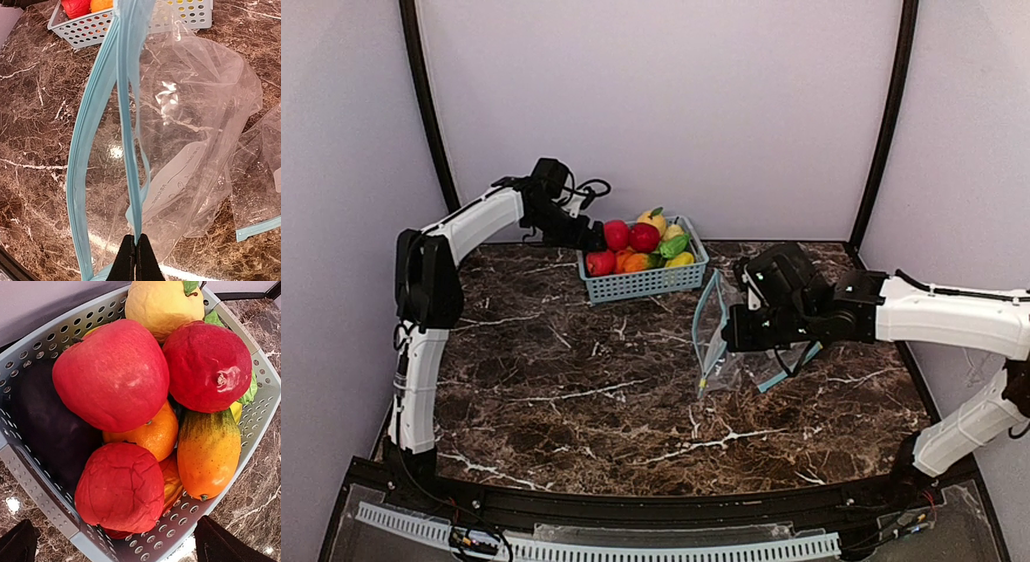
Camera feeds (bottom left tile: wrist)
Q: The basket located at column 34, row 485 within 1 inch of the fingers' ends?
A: No.
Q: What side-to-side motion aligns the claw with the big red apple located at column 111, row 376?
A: 0.1 inches to the left.
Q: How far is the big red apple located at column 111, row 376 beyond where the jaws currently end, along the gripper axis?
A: 1.6 inches.
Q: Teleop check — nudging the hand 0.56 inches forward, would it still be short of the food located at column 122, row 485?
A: Yes.
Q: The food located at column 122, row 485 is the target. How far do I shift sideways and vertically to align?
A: 0.2 inches to the right; 0.2 inches up.
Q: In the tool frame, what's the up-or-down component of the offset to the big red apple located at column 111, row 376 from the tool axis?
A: 2.7 inches up.
